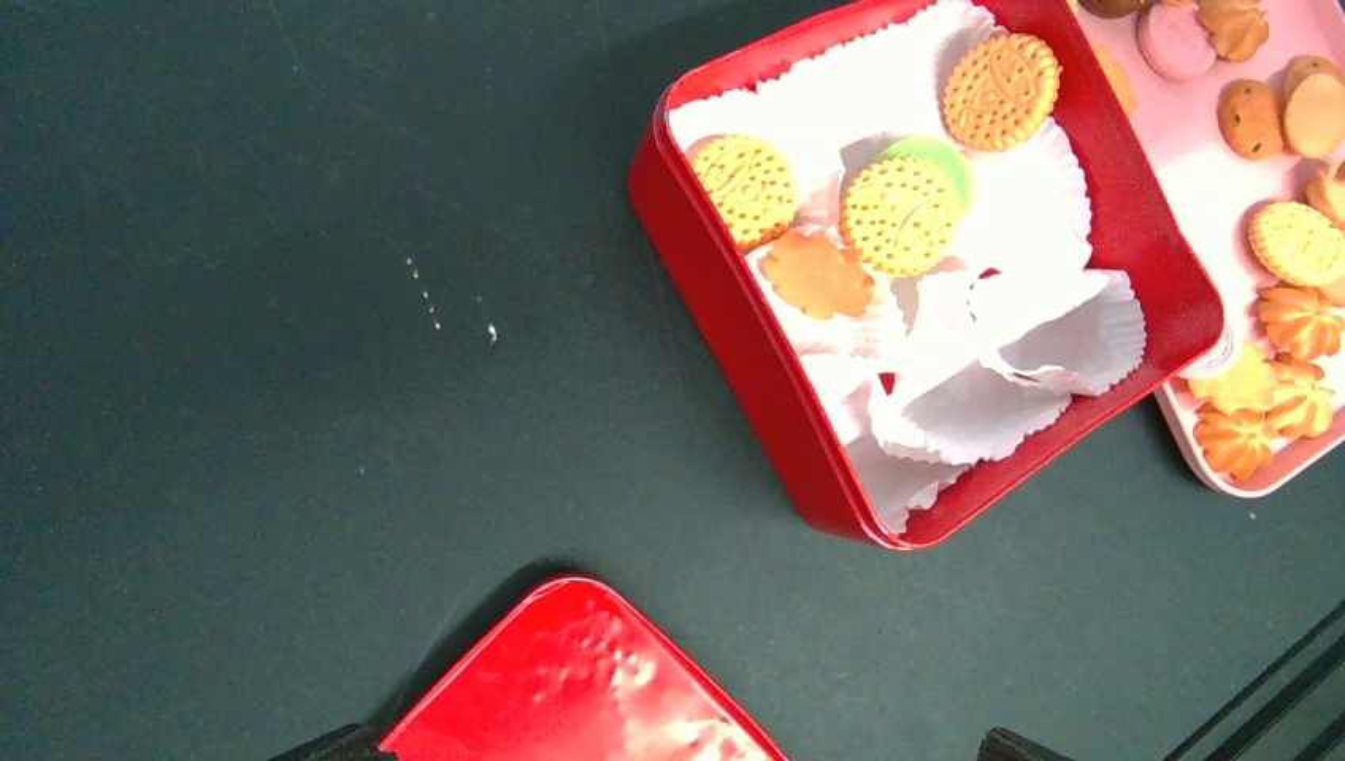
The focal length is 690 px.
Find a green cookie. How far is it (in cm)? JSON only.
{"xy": [927, 149], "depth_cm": 28.6}
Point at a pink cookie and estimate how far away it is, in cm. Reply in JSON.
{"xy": [1174, 38], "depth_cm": 34.8}
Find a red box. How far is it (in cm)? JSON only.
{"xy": [1141, 246], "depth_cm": 29.1}
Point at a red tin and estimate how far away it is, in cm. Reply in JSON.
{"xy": [576, 685], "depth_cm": 25.3}
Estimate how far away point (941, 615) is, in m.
0.296
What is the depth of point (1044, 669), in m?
0.305
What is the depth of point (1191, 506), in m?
0.334
